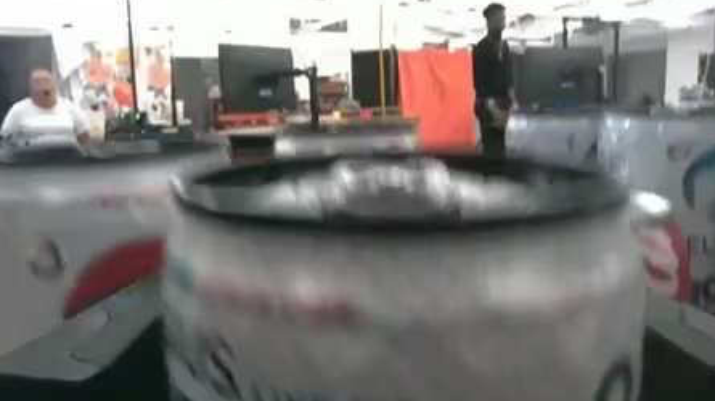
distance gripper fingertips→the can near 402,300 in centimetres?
The straight-line distance between the gripper tips and the can near 402,300 is 6.7 cm.

